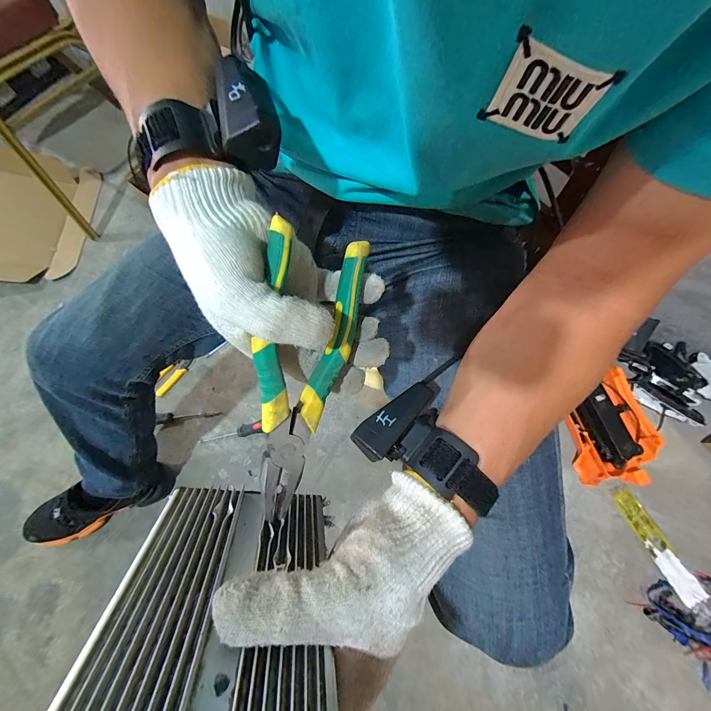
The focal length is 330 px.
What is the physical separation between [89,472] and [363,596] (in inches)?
24.18

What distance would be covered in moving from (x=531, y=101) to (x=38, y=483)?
1031 millimetres

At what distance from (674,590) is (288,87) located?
1.02 metres

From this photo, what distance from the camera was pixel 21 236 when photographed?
103.3 cm

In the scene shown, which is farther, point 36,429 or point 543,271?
point 36,429

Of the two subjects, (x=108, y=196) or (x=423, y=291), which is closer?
(x=423, y=291)

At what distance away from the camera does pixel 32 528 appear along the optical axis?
61.8cm

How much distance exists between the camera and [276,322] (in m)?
0.19

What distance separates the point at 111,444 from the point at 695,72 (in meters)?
0.71

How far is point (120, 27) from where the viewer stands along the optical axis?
21.2 cm

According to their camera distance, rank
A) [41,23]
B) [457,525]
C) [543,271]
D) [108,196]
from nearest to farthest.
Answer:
1. [457,525]
2. [543,271]
3. [41,23]
4. [108,196]

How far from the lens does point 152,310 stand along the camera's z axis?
15.28 inches

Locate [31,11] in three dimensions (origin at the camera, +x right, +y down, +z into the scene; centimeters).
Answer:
(-69.4, -73.6, 70.0)

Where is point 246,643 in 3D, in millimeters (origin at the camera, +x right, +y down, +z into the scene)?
(-51, 136, 154)

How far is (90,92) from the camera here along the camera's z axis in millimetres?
1144

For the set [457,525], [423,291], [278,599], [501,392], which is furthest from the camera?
[423,291]

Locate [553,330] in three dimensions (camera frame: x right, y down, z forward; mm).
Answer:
(139, -18, 230)

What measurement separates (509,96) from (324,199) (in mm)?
192

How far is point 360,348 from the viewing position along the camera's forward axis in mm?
245

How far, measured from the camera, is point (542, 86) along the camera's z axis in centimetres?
14.4

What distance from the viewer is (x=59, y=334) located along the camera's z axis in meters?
0.37

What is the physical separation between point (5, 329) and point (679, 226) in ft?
4.12

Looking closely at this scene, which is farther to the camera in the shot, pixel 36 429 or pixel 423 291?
pixel 36 429
